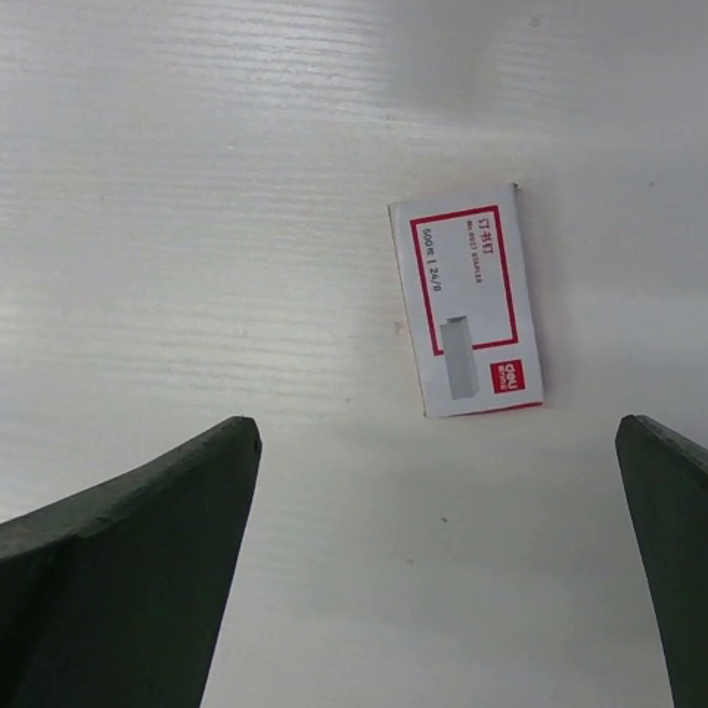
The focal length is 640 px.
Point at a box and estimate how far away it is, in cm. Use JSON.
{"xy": [456, 229], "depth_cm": 19.8}
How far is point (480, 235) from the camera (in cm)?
19.8
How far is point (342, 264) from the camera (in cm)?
20.9
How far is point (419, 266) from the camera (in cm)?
20.1
